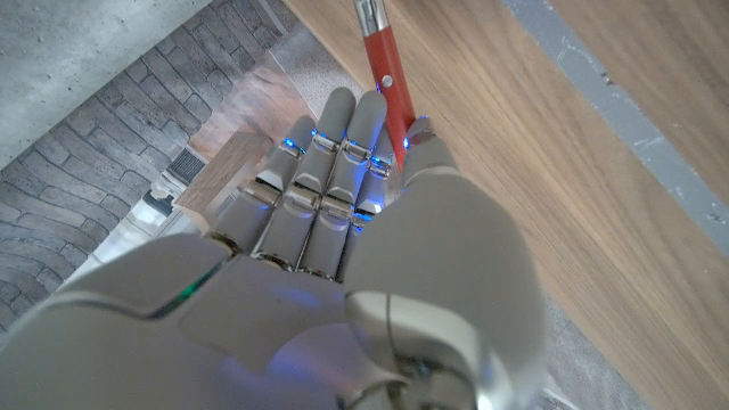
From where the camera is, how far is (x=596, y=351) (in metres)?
0.479

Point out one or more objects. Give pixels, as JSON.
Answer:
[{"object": "fork", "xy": [384, 68]}]

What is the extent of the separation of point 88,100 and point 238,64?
0.650ft

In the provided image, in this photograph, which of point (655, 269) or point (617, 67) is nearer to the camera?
point (617, 67)

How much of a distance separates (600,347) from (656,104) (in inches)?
18.11

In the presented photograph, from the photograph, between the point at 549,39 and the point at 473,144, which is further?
the point at 473,144

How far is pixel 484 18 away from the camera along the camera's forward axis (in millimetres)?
175

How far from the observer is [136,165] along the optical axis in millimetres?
362

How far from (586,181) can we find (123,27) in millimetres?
612

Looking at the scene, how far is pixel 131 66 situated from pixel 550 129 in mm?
499

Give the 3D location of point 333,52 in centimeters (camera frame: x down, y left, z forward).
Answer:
(-22.0, 4.0, 37.9)

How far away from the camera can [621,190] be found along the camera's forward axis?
0.628 ft

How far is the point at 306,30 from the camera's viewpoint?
0.389 m

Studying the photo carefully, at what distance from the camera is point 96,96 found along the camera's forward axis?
13.29 inches

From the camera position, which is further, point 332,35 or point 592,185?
point 332,35

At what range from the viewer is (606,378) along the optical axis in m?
0.486

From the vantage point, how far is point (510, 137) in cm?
23.6

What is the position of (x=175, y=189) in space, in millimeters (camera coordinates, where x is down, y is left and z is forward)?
(-30, 279, 384)
